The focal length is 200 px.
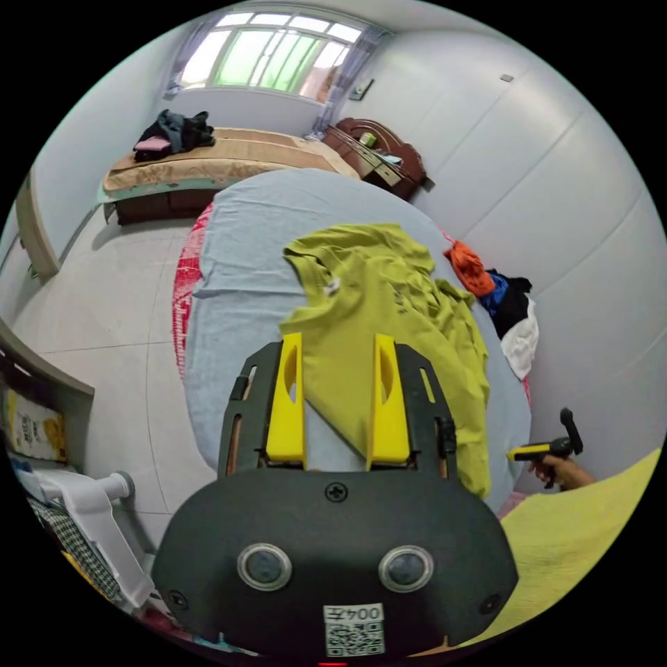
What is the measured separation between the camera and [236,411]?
7.2cm

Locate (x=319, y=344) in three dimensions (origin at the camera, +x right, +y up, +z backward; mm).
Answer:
(-27, -5, -291)

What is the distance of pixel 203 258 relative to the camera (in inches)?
10.80

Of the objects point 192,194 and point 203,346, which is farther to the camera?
point 192,194

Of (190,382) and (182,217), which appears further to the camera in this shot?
(182,217)

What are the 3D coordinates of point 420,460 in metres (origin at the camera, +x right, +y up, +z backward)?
(0.030, -0.044, -0.059)

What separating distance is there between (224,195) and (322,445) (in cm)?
58.0

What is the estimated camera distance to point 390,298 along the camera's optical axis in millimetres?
385

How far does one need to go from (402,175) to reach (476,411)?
70.78 inches

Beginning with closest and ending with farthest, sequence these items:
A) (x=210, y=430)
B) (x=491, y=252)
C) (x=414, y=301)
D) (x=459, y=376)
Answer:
1. (x=210, y=430)
2. (x=459, y=376)
3. (x=414, y=301)
4. (x=491, y=252)

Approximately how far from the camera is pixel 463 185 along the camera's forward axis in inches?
37.30

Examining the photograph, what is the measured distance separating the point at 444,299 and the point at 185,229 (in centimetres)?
182.8

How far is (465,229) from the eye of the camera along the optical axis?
3.467 ft

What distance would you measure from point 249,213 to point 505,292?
101.2 centimetres

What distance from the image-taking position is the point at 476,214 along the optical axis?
955 mm

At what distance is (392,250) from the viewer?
53.8cm

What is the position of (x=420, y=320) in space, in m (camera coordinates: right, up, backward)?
(0.161, 0.039, -0.358)

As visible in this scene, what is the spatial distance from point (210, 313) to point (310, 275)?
0.182 meters

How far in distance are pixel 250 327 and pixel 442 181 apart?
1734 millimetres

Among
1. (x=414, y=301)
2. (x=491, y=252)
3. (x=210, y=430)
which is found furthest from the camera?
(x=491, y=252)

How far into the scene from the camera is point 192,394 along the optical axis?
0.196 m

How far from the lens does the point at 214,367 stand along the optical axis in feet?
0.728

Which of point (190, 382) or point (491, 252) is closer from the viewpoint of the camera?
point (190, 382)
